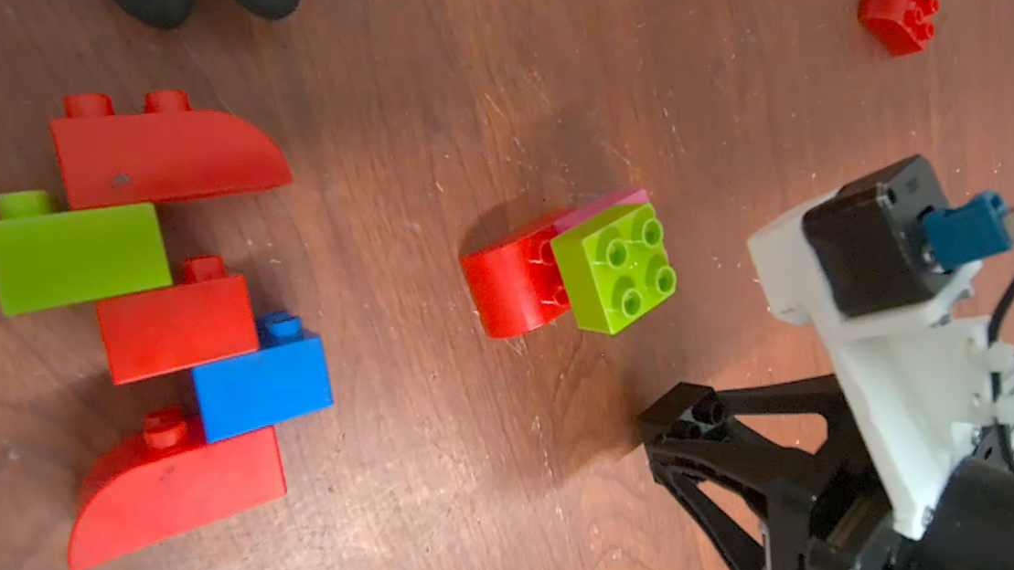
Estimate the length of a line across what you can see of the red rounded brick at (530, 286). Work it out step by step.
Real span ≈ 3.4 cm
Edges: (510, 236), (546, 325)
Apparent span = √((546 - 510)² + (325 - 236)²) = 96 px
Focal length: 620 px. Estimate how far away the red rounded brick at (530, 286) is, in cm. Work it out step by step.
Distance = focal length · real span / apparent span = 620 · 3.4 / 96 = 22.0 cm
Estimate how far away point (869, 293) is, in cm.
15.3
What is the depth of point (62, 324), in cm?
16.3
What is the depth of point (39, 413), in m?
0.161
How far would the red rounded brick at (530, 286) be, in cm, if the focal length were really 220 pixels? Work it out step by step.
Distance = focal length · real span / apparent span = 220 · 3.4 / 96 = 7.8 cm
